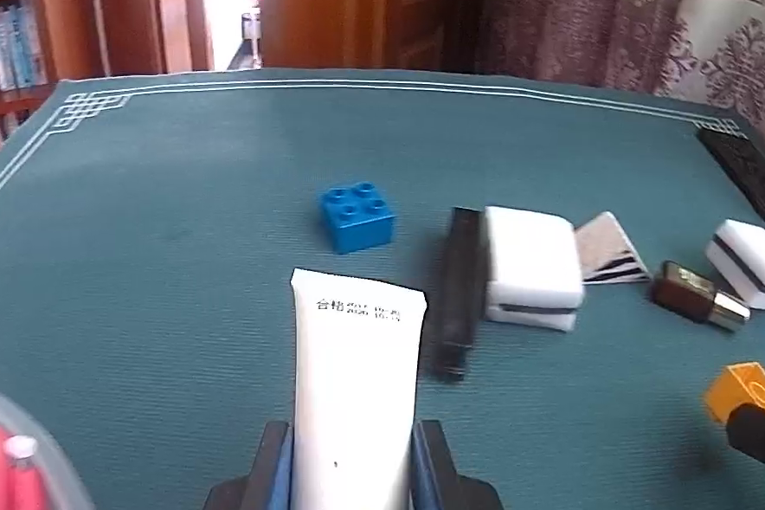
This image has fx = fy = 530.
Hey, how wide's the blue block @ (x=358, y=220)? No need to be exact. 4 centimetres
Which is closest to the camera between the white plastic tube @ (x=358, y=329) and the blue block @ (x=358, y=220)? the white plastic tube
